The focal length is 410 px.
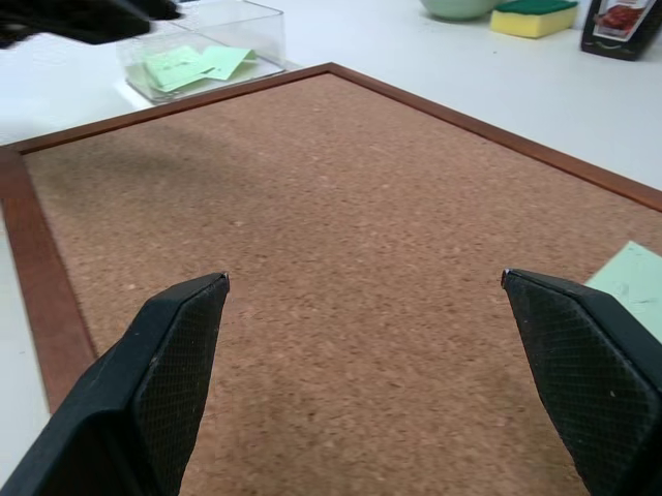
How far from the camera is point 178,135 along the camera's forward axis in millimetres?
292

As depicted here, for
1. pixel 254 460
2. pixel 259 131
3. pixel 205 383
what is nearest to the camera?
pixel 205 383

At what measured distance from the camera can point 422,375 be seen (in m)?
0.14

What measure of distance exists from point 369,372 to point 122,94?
1.138ft

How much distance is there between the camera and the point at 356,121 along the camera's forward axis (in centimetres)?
30.9

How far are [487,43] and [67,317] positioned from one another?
52.7cm

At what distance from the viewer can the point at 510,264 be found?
0.19 meters

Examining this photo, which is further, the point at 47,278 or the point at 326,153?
the point at 326,153

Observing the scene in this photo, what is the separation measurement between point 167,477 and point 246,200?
0.571 ft

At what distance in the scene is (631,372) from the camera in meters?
0.06

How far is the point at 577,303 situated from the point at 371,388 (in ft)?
0.27

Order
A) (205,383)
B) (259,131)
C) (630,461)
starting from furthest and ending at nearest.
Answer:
(259,131) → (205,383) → (630,461)

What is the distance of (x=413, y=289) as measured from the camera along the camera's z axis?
174 mm

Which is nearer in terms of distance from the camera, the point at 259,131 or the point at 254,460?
the point at 254,460

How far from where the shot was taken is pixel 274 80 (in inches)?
14.70

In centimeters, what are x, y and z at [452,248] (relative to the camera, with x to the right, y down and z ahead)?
(6.1, 0.0, 19.5)

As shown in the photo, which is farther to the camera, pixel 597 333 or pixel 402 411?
pixel 402 411

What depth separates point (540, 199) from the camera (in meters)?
0.23

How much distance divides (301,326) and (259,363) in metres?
0.02

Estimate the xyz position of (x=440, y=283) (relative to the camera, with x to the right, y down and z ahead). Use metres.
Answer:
(0.050, 0.016, 0.177)

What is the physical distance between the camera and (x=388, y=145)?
0.912 feet

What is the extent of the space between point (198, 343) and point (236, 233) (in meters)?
0.13

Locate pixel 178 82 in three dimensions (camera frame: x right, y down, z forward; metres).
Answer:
(-0.134, -0.151, 0.365)
